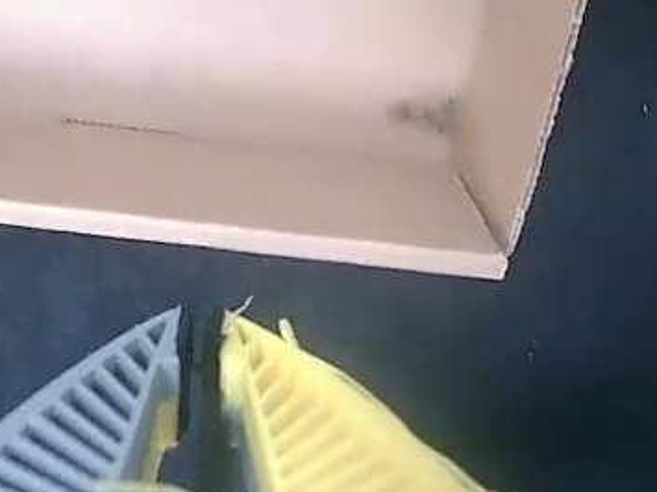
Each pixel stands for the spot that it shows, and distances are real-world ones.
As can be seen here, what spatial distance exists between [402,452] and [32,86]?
0.149m

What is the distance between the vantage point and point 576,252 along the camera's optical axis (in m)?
0.235

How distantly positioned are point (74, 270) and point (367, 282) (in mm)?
82

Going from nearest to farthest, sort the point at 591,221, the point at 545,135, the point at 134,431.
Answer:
the point at 134,431 < the point at 545,135 < the point at 591,221

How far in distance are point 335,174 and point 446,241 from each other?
4.0cm

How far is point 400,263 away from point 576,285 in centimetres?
8.1

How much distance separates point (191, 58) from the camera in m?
0.208

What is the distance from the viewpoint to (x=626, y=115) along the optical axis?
220 mm

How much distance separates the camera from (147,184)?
188mm

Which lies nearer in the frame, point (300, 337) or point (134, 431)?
point (134, 431)

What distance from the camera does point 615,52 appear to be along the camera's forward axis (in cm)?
21.4

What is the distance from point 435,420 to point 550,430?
3.4cm

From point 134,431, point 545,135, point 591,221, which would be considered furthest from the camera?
point 591,221

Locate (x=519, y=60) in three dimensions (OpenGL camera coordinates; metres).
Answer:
(0.041, 0.040, -0.184)

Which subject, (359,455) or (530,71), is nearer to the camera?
(359,455)

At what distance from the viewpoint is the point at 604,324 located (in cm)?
24.5

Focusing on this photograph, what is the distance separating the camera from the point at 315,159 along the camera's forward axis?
0.711 ft

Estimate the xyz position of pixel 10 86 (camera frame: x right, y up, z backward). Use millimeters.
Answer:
(-81, 40, -207)

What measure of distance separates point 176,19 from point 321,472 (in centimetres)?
13.7

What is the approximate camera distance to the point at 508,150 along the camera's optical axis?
0.609 feet

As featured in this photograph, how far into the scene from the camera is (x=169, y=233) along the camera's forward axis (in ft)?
0.572

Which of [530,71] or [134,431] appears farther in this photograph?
[530,71]

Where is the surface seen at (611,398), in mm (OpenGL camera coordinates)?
(82, -44, -254)
